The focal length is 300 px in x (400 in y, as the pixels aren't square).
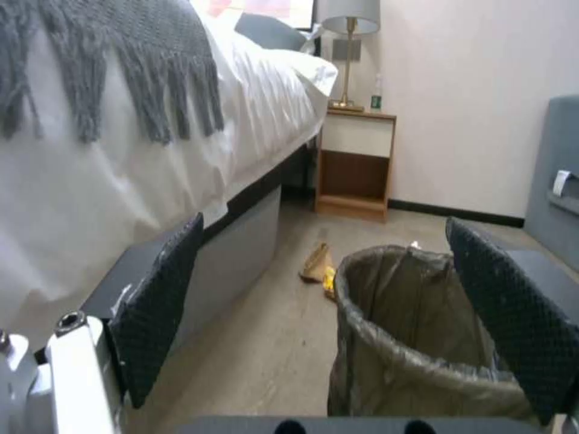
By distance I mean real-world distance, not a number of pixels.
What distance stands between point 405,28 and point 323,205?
0.840 metres

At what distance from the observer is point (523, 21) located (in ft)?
4.805

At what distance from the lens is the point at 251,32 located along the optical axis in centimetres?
146.2

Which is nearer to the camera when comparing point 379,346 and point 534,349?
point 534,349

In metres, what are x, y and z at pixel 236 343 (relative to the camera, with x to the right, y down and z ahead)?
(-0.123, 0.215, 0.683)

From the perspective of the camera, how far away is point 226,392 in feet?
1.839

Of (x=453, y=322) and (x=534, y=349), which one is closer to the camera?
(x=534, y=349)

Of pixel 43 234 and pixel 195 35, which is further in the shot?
pixel 195 35

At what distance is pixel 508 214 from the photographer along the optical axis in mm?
1674

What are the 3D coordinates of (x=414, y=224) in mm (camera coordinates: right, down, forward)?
(663, 18, 1567)

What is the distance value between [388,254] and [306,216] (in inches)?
41.73

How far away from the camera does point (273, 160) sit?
918mm

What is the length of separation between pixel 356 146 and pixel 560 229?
0.959m

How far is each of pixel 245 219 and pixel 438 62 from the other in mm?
1334

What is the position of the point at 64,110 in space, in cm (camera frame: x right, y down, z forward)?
(-20.0, -7.3, 26.1)

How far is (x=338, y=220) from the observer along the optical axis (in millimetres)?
1510

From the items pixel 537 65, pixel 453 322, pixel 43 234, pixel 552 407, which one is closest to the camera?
pixel 552 407

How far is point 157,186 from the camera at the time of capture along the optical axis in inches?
15.43

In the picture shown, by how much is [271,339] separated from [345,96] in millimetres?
1169

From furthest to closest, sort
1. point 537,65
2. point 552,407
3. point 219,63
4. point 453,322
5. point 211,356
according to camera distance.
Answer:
1. point 537,65
2. point 211,356
3. point 219,63
4. point 453,322
5. point 552,407

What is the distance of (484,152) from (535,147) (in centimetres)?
24.5

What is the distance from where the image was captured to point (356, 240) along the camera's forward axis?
1308 mm

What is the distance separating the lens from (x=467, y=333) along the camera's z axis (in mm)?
428
